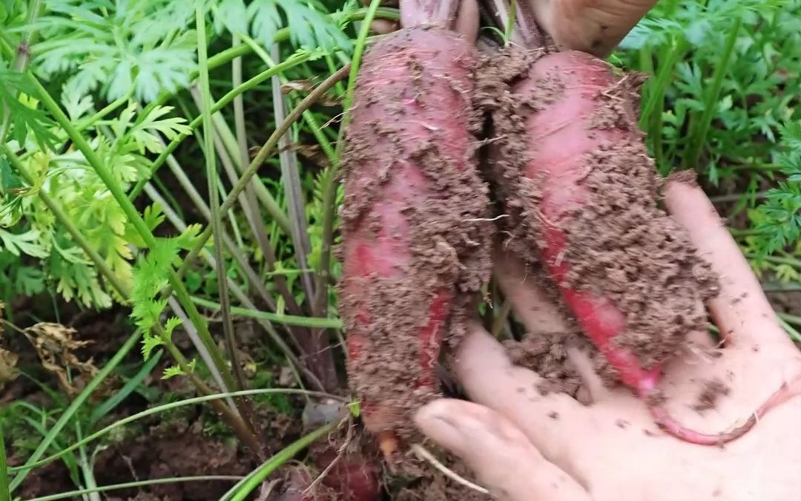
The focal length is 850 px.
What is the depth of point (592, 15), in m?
0.314
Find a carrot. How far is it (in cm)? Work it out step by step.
Pixel: (595, 214)
Edge pixels: (524, 16), (704, 442)
Size in the image = sqrt((704 - 524)**2 + (442 - 16)**2) = 462 px
True size ~ 17.1 cm
Depth = focal length * true size / size in the image = 850 * 17.1 / 462 = 31.5 cm
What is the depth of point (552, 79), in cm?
32.3
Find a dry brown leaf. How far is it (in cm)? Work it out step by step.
Pixel: (60, 353)
Edge pixels: (37, 323), (80, 390)
Size in the image = sqrt((80 - 37)**2 + (390 - 323)**2) = 80 px
True size ~ 3.7 cm
Depth = focal length * true size / size in the image = 850 * 3.7 / 80 = 39.3 cm
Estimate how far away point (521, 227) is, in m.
0.325
